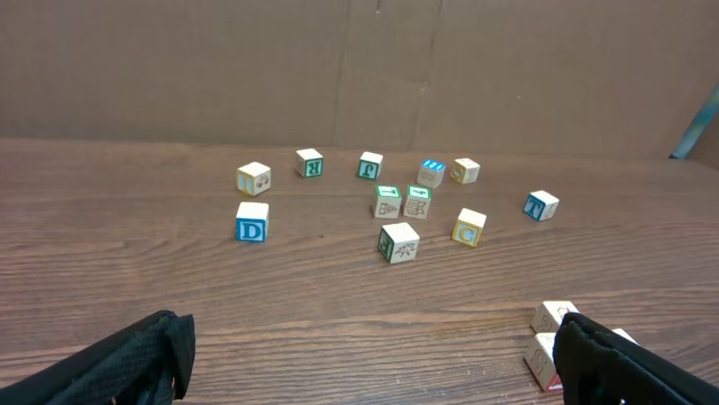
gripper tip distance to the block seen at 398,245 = 11.1 inches.
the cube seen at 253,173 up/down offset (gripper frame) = 3.6 inches down.
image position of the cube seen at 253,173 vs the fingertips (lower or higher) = Higher.
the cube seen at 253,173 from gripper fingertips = 15.0 inches.
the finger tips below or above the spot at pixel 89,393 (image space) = Above.
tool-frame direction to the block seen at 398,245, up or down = Down.
